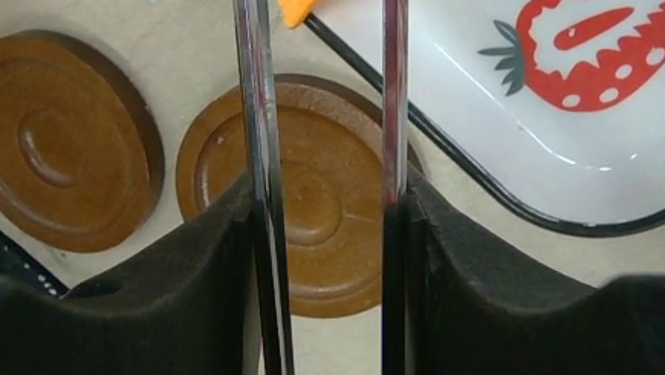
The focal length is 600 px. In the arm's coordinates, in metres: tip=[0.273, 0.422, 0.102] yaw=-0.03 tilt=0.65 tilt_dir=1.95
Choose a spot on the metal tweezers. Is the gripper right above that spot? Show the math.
Metal tweezers: pixel (268, 283)
Going straight down, the gripper lands at: (396, 84)
Error right in the image: about 0.000 m
Error up in the image: about -0.006 m
Image right, in the arm's axes = (cos(yaw), sin(yaw)) = (cos(-0.03), sin(-0.03)) = (1.000, -0.030)
Image up, in the arm's axes = (-sin(yaw), cos(yaw)) = (0.030, 1.000)
Move = error right * image right + error up * image up = 0.000 * (1.000, -0.030) + (-0.006) * (0.030, 1.000) = (0.000, -0.006) m
Target = tip + move = (0.273, 0.422) + (0.000, -0.006) = (0.273, 0.416) m
Distance to move = sqrt(0.000^2 + (-0.006)^2) = 0.006 m
Lined up (within 0.02 m)? 0.006 < 0.02, so yes
